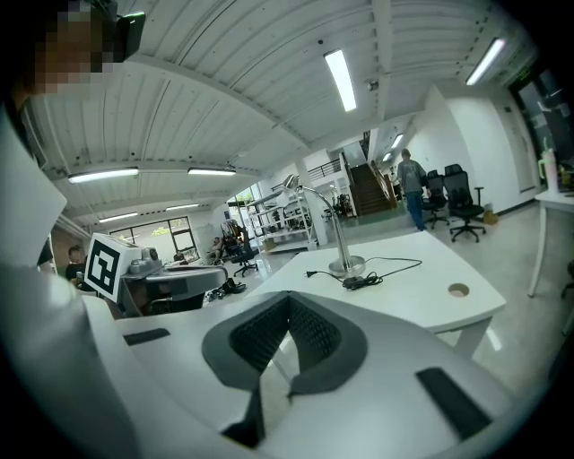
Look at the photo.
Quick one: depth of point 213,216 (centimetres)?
I'd say 563.0 cm.
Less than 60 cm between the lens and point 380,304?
yes
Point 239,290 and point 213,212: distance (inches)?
Around 178.6 in.
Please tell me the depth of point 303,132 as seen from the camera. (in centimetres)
Close to 278.9 cm.
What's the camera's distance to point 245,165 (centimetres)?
Point 245,165 sits about 372.4 cm away.
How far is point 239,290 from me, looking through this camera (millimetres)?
I'd estimate 2339 mm.
